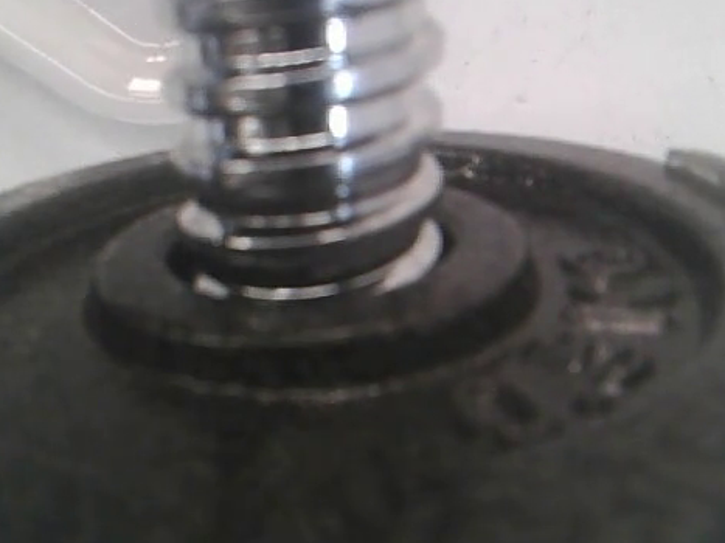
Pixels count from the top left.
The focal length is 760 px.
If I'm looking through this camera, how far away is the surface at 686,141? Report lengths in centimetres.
19.4 centimetres
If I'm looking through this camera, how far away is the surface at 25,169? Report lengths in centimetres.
17.4 centimetres
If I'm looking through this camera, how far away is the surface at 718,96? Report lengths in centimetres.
19.4 centimetres
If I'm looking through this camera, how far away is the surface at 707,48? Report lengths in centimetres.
19.4 centimetres
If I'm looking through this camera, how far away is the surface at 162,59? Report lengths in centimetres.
17.9 centimetres
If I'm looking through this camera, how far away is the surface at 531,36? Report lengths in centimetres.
18.9 centimetres
